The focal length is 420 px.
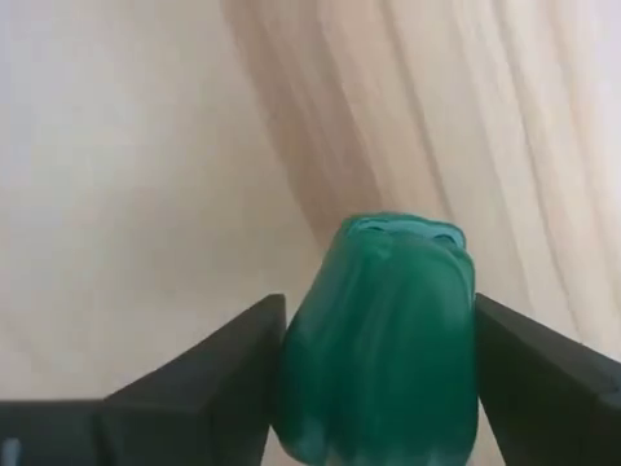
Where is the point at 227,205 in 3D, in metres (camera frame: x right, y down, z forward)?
(-0.025, -0.009, 0.132)

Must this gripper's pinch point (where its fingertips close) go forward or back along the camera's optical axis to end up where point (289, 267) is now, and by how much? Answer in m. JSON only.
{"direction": "forward", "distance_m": 0.031}

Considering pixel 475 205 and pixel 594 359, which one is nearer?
pixel 594 359

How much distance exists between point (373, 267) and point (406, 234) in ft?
0.04

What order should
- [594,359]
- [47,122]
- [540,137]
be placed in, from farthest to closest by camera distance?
1. [540,137]
2. [47,122]
3. [594,359]

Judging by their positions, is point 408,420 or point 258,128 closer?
point 408,420

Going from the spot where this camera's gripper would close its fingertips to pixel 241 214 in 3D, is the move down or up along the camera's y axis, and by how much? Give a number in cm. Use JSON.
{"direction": "up", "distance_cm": 2.5}

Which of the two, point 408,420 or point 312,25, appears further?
point 312,25

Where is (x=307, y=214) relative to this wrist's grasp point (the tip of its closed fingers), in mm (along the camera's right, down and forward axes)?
(-19, -25, 28)

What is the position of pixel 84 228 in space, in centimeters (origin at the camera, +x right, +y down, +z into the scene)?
(-6.6, -0.1, 12.6)

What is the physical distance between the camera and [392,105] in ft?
0.44

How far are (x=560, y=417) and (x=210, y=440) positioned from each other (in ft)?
0.18

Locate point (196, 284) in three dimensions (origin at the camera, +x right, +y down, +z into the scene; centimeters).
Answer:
(-3.6, 1.6, 13.4)

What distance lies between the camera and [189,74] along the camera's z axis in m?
0.12

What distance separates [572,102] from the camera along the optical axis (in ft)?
0.48

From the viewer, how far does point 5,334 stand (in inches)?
5.03

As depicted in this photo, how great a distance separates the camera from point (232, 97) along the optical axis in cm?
12.6

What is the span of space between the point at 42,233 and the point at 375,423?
106 millimetres

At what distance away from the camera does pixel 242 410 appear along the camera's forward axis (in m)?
0.07

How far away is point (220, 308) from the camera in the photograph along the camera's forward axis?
0.451 feet

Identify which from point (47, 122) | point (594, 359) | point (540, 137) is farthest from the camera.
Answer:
point (540, 137)

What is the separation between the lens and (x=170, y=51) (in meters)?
0.12

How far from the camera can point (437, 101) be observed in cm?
13.7

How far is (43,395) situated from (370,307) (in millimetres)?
112

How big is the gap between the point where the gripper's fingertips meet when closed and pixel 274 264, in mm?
42

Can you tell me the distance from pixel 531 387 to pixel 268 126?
9.8cm
